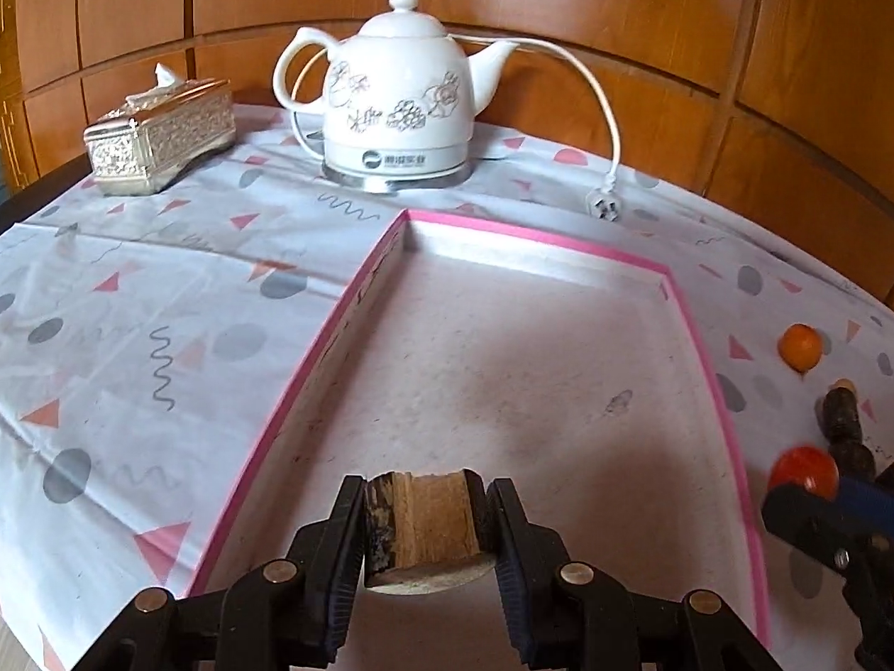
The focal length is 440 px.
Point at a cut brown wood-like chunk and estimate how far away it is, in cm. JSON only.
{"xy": [423, 536], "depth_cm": 9.3}
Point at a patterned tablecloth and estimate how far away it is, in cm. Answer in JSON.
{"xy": [111, 334], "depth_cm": 22.5}
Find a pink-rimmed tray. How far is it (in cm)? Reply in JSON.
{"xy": [680, 316], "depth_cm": 23.1}
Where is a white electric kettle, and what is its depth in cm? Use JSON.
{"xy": [398, 106], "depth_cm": 32.3}
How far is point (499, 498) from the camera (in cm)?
10.7
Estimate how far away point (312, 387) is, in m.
0.18
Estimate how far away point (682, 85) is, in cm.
35.6
